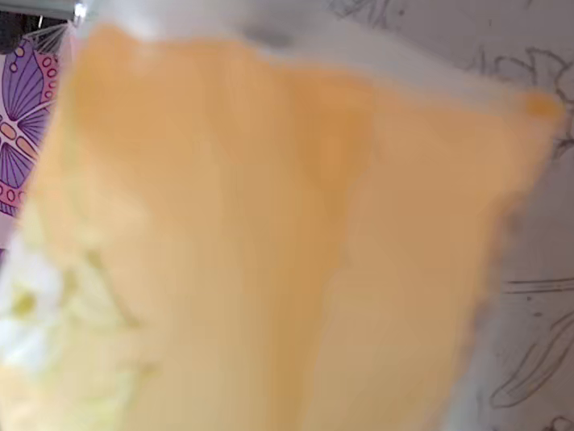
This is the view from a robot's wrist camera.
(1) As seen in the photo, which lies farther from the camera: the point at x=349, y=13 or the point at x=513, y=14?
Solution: The point at x=349, y=13.
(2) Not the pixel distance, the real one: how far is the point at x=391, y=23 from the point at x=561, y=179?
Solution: 8.1 centimeters.
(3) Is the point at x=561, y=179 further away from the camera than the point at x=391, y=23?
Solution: No.
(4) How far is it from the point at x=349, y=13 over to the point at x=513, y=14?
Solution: 7.1 centimeters.
